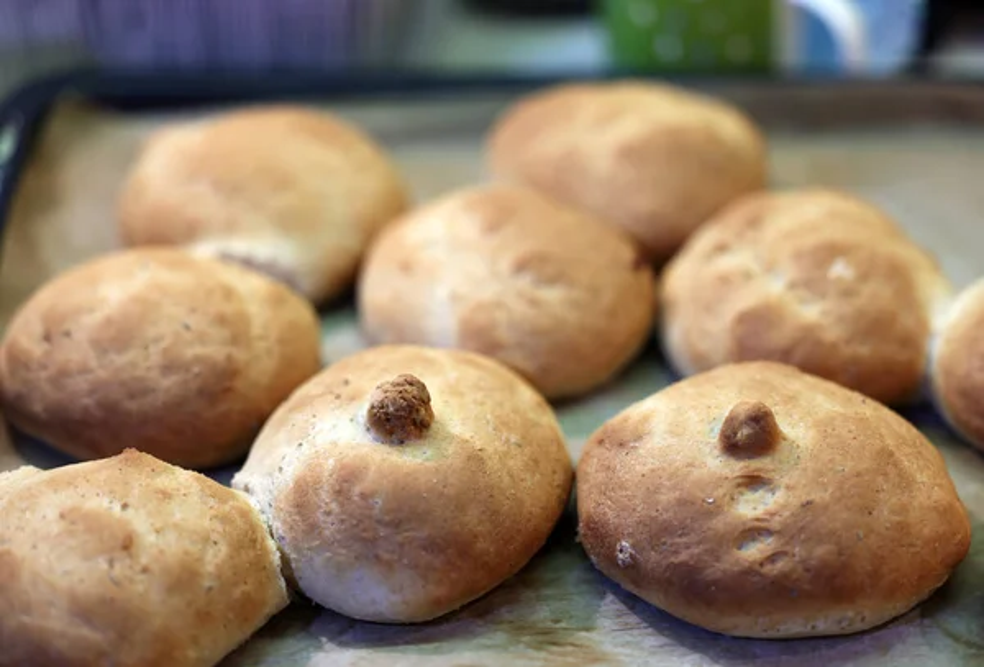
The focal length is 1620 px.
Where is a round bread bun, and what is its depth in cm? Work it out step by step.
Position in the image: (768, 503)
Opposite edges: (578, 480), (968, 530)
Apparent size = √((968 - 578)² + (530 - 480)²) = 393 px
Real size ≈ 10.3 cm
Distance = focal length × real size / apparent size = 1620 × 10.3 / 393 = 42.5 cm
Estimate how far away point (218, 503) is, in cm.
43.0
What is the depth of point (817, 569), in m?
0.414
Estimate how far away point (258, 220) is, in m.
0.553
